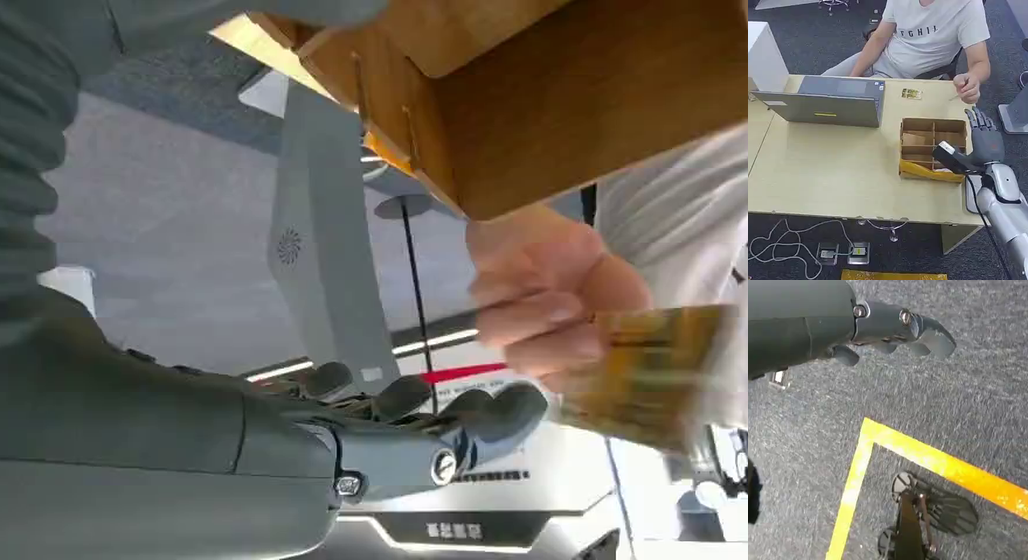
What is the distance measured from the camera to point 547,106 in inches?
6.56

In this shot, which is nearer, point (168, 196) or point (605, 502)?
point (168, 196)

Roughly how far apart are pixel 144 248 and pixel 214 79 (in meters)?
1.360

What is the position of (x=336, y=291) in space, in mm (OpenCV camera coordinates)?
(-88, 27, 1226)

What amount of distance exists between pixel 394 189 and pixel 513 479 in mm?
3490

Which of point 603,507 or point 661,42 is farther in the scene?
point 603,507

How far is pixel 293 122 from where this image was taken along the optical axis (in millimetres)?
1310

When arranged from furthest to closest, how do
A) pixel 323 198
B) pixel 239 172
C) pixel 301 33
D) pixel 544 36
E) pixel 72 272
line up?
1. pixel 72 272
2. pixel 239 172
3. pixel 323 198
4. pixel 544 36
5. pixel 301 33

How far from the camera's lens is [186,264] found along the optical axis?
2.831m

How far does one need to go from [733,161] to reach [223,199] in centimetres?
185.7

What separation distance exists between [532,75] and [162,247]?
102.41 inches

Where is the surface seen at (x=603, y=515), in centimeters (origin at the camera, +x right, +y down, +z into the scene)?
(201.4, 206.8, 431.9)

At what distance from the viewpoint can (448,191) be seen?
0.593 ft

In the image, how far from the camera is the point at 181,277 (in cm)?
303.1

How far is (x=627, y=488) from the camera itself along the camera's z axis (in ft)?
14.661

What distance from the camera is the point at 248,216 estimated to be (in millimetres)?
2317

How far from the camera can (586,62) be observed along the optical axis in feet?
0.524

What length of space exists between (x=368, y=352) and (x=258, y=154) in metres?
0.937

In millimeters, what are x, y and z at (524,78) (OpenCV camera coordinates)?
(52, -70, 174)

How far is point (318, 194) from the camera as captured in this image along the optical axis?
4.133 ft

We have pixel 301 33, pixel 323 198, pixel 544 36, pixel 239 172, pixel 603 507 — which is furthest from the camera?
pixel 603 507

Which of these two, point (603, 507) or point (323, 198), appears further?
point (603, 507)

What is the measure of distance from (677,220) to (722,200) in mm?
54
